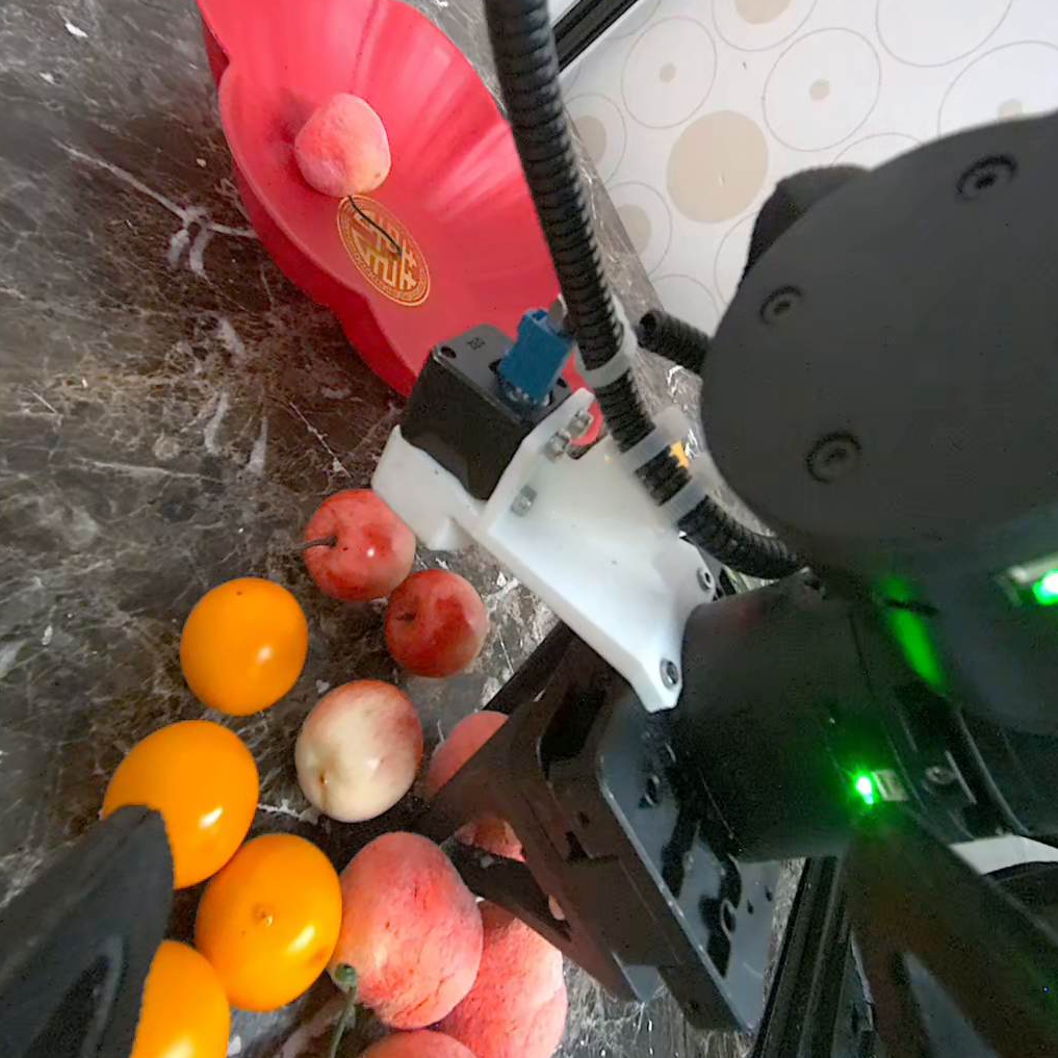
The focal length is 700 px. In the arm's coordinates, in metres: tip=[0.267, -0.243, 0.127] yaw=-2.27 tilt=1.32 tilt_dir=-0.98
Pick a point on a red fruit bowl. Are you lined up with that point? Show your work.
Red fruit bowl: pixel (313, 26)
Where the gripper would land if it went straight down: (108, 944)
Error right in the picture ≈ -0.045 m (measured parallel to the ground, though from here the point appears right of the landing spot)
Error up in the picture ≈ 0.339 m
Picture right, in the arm's axes = (cos(yaw), sin(yaw)) = (cos(-2.27), sin(-2.27)) = (-0.644, -0.765)
Picture up, in the arm's axes = (-sin(yaw), cos(yaw)) = (0.765, -0.644)
Move = error right × picture right + error up × picture up = -0.045 × (-0.644, -0.765) + 0.339 × (0.765, -0.644) = (0.288, -0.184) m
Target = tip + move = (0.267, -0.243) + (0.288, -0.184) = (0.555, -0.427) m
Length of the move = √(0.288² + (-0.184)²) = 0.342 m
Lined up (within 0.02 m)? 0.342 ≥ 0.02, so no
